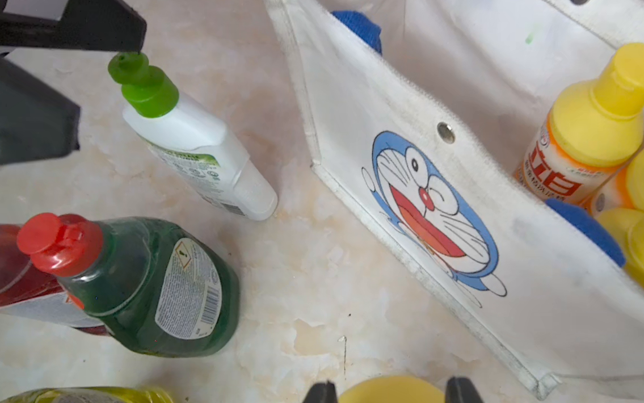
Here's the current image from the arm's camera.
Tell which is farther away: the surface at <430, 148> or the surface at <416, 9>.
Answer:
the surface at <416, 9>
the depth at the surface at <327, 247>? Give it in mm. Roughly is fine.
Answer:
~410 millimetres
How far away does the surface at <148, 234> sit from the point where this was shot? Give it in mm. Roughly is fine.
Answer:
~277 millimetres
